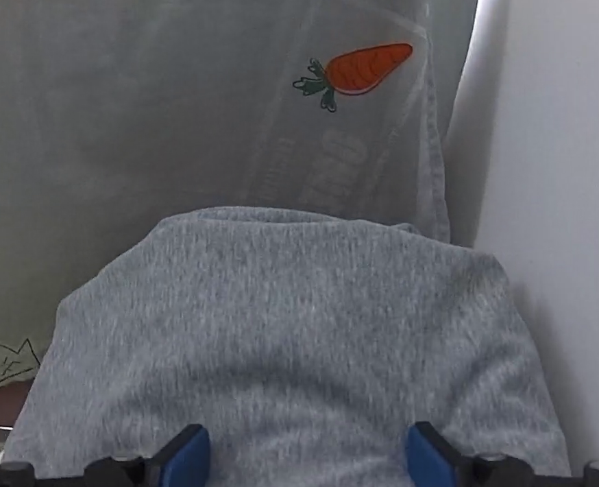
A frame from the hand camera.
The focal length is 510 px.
Query: From the spot at pixel (536,51), how far is the spot at pixel (379,4)? Use inches.
Result: Around 3.3 inches.
Query: The spot at pixel (112,29) is how far from the camera? Use inches.
Result: Around 9.0 inches.
Query: Depth to the spot at pixel (536,51), please. Use inches.
Result: Around 8.9 inches.
Query: I want to know how far the spot at pixel (236,134) is from the spot at pixel (528,146). Use inches.
Result: Around 5.9 inches.
